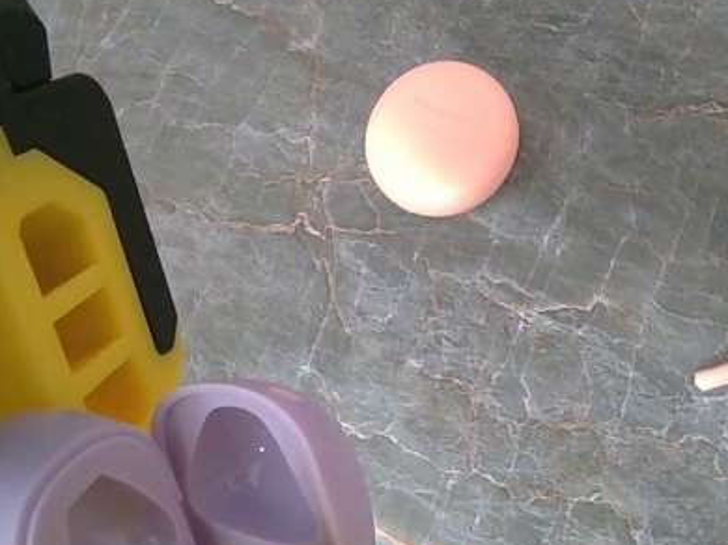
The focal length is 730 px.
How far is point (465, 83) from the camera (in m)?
0.225
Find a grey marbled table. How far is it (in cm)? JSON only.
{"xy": [598, 34], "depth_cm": 23.3}
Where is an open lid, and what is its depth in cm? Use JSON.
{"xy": [247, 478], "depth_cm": 8.3}
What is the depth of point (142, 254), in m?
0.100
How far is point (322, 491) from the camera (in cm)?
7.8
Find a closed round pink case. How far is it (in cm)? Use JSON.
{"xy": [441, 139], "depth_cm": 22.5}
